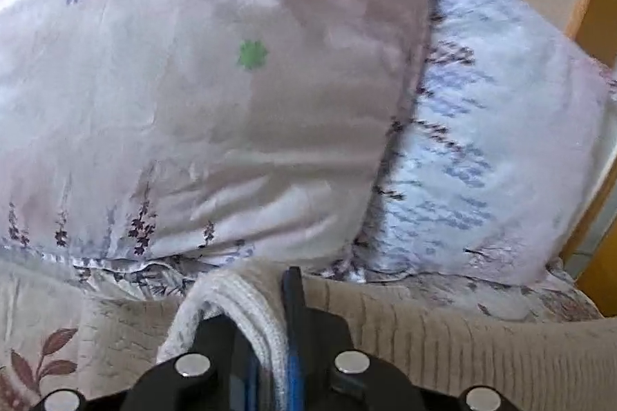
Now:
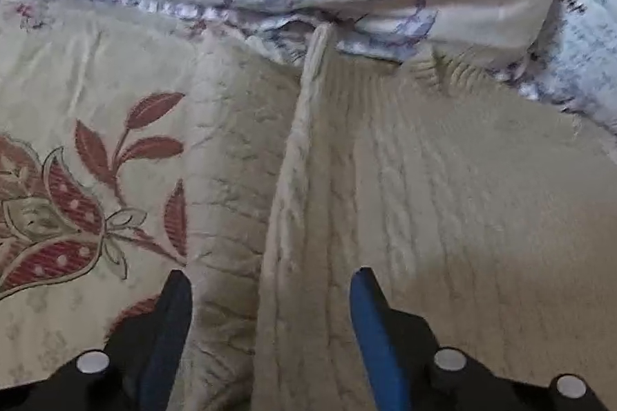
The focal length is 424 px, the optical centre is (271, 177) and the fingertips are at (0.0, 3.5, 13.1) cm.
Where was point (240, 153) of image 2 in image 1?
[107, 373]
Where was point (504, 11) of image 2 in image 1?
[312, 231]
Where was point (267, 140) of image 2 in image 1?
[125, 362]
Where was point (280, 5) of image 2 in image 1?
[137, 258]
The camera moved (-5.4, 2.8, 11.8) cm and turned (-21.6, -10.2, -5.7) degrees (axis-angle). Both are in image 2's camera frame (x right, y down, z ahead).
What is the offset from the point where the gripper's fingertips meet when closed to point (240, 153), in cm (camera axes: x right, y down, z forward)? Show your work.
In image 1: (107, 373)
Lens distortion: too large to triangulate
Depth ≈ 17.8 cm
Right of the camera = (x - centre x) · depth / focal length = (240 - 271) · 17.8 / 424 = -1.3 cm
Down from the camera = (y - centre y) · depth / focal length = (153 - 177) · 17.8 / 424 = -1.0 cm
Offset = (right, down, depth) - fingertips = (-1.3, -1.0, 17.8) - (0.0, 3.5, 13.1) = (-1.3, -4.5, 4.7) cm
If I closed now, would that point be between the fingertips? no
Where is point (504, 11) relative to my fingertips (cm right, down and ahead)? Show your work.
In image 1: (312, 231)
Lens distortion: too large to triangulate
Depth ≈ 24.5 cm
Right of the camera ≈ 16.1 cm
Down from the camera ≈ -11.5 cm
Offset = (right, down, depth) - fingertips = (16.1, -11.5, 24.5) - (0.0, 3.5, 13.1) = (16.1, -15.0, 11.4) cm
If I closed now, would that point be between the fingertips? no
